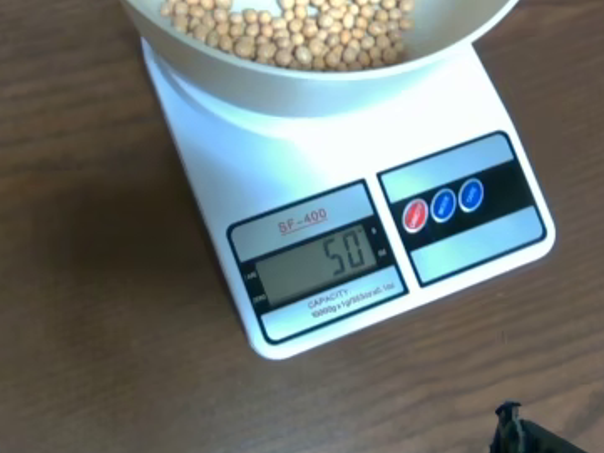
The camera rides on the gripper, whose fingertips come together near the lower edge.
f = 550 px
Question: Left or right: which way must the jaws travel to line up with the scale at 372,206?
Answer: right

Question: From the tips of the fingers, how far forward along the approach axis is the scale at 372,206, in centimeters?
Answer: 15.9

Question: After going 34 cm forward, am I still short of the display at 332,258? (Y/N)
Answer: N.

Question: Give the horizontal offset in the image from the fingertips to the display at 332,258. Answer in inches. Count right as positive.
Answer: +1.5

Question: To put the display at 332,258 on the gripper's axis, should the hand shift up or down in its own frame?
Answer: down

